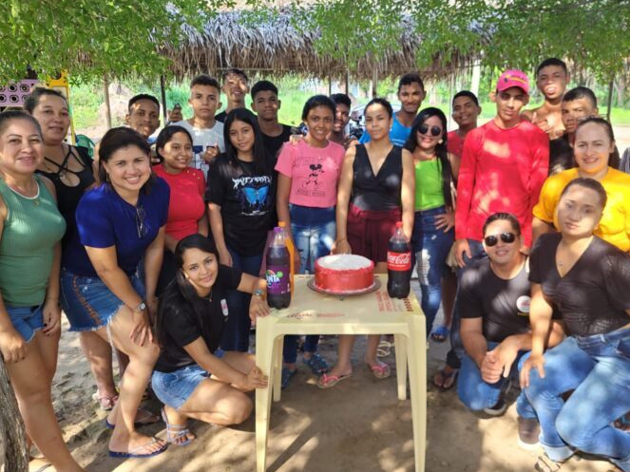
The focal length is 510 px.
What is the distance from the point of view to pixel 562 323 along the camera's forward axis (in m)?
2.79

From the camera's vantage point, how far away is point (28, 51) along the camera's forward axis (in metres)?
3.97

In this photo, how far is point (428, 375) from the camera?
3.58 m

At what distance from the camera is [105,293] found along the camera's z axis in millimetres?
2752

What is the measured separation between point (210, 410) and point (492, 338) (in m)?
1.68

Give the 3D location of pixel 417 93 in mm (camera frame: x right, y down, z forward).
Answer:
(816, -1130, 4047)

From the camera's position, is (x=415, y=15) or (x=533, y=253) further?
(x=415, y=15)

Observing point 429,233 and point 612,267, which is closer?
point 612,267

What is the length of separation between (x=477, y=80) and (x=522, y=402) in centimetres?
1326

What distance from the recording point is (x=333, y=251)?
347 centimetres

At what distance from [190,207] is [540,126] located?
253 centimetres

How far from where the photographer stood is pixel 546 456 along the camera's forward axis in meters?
2.59

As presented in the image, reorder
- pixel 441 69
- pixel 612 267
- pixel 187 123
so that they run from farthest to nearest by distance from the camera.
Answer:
pixel 441 69 → pixel 187 123 → pixel 612 267

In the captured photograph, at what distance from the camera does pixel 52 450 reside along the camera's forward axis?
8.16 ft

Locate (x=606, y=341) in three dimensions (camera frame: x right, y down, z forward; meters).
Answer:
(1.45, 0.52, 2.49)

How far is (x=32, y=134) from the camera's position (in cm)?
227

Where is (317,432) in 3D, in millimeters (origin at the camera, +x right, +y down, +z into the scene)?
(18, 1141, 2966)

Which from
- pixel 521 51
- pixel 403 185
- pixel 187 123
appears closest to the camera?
pixel 403 185

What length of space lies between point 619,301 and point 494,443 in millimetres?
1056

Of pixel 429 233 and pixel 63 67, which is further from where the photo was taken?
pixel 63 67

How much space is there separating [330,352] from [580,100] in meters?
2.49

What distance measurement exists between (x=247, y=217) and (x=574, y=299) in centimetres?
203

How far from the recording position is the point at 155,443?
2.85 metres
